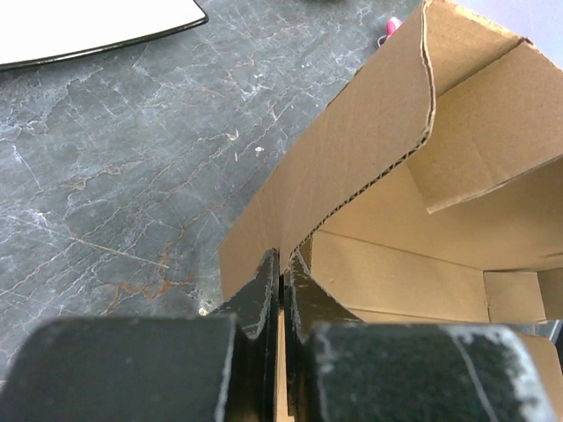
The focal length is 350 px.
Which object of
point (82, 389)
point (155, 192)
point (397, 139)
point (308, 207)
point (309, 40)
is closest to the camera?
point (82, 389)

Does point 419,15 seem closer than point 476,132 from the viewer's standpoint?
Yes

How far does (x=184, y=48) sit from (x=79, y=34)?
0.088 metres

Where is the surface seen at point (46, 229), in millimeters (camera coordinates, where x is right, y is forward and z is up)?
(-141, 200, -10)

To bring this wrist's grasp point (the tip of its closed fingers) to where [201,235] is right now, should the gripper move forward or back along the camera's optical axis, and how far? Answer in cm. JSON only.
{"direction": "forward", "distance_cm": 9.5}

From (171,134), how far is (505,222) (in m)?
0.251

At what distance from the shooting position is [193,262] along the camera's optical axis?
0.235 m

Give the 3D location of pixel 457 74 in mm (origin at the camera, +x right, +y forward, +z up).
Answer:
(72, 143, 58)

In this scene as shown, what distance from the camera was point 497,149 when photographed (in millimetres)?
139

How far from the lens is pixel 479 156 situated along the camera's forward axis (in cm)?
14.4

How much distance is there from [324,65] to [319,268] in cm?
22.4

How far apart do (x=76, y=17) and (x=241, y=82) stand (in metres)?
0.128

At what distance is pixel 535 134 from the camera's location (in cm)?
13.0

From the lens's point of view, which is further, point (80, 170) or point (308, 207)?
point (80, 170)

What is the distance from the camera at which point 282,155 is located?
30.1cm

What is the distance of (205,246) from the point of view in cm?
24.3

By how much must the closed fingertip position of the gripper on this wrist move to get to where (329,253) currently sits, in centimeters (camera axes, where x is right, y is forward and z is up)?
(3.4, 11.4, -1.3)

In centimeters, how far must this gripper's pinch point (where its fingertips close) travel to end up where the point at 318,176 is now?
4.1

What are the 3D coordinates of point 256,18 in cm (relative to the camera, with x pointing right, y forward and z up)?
(-3.0, 33.6, 19.1)

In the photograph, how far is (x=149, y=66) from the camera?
26.4cm

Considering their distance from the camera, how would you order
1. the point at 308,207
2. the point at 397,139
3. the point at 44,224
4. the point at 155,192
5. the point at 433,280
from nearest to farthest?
the point at 397,139 → the point at 308,207 → the point at 44,224 → the point at 155,192 → the point at 433,280

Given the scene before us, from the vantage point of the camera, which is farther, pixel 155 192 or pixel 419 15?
pixel 155 192

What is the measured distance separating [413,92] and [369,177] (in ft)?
0.086

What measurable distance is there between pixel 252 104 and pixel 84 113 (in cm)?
13.1

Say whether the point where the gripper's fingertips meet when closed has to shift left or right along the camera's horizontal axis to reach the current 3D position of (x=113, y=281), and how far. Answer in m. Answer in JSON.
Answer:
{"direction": "left", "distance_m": 0.104}

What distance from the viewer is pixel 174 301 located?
0.729 feet

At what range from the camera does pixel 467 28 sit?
0.399ft
